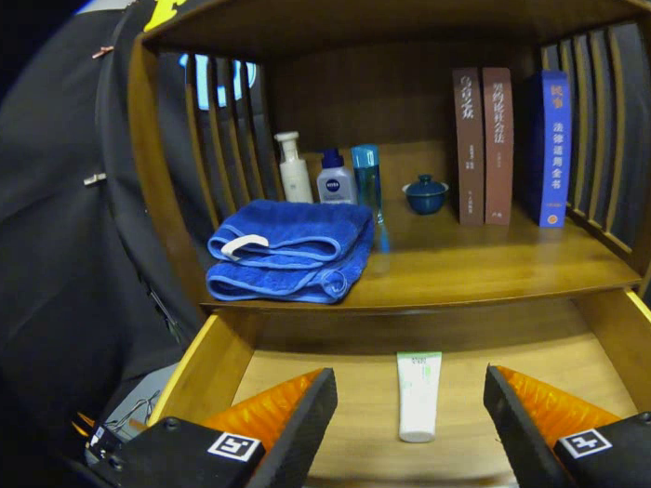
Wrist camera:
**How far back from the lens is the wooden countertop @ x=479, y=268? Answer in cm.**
30.4 cm

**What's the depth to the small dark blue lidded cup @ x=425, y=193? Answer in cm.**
44.1 cm

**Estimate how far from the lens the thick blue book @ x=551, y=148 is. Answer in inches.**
11.8 in

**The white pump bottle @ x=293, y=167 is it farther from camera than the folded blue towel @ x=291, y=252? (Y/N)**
Y

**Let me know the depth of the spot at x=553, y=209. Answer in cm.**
34.0 cm

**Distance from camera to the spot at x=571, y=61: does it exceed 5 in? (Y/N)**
Y

